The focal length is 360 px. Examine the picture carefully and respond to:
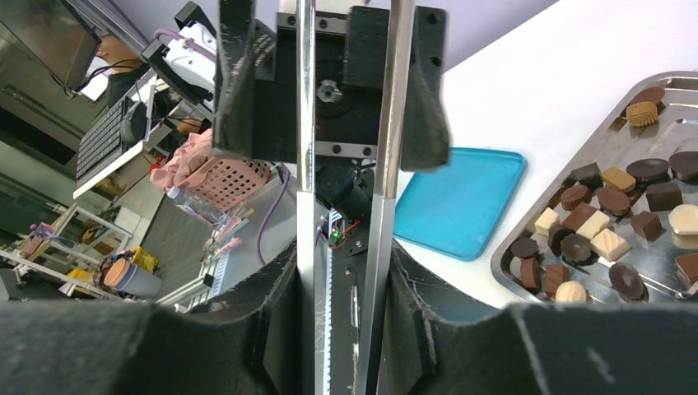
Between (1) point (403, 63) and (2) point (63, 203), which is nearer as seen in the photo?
(1) point (403, 63)

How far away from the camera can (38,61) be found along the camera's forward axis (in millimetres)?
781

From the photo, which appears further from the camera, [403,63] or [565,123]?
[565,123]

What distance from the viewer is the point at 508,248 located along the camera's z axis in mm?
450

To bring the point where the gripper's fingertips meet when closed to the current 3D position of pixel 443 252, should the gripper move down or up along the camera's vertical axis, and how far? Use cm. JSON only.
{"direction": "down", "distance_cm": 6.0}

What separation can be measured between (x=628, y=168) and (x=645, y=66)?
190 mm

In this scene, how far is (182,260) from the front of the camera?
10.392 ft

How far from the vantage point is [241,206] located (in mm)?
1026

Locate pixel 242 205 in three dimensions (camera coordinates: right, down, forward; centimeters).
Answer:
(-30.2, 1.9, 102.6)

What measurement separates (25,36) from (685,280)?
3.724 ft

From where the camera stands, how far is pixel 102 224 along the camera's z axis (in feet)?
13.94

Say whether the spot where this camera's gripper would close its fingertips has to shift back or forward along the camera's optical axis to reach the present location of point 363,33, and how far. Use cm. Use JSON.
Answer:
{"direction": "forward", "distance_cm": 7.1}

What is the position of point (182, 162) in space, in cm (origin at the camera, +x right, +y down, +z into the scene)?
(-47.0, -10.4, 101.1)

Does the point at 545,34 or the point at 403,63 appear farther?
the point at 545,34

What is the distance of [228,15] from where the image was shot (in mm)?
194

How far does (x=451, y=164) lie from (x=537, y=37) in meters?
0.31

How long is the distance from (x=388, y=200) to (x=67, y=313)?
3.12 inches

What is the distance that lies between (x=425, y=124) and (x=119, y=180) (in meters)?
6.01

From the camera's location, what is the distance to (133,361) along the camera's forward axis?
0.03m

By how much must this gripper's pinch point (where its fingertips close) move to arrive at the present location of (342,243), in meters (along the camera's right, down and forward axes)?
(-0.008, 0.066, 0.514)

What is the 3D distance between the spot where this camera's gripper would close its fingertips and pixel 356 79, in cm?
11.7

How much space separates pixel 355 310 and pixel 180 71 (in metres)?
0.42

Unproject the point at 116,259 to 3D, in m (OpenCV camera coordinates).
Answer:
(-2.214, 0.584, 3.388)

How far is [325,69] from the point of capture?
0.23 m

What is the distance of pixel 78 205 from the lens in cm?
433.9

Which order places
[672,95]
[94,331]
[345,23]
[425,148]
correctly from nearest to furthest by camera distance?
[94,331]
[425,148]
[345,23]
[672,95]

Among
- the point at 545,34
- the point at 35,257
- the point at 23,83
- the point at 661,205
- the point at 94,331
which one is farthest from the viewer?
the point at 23,83
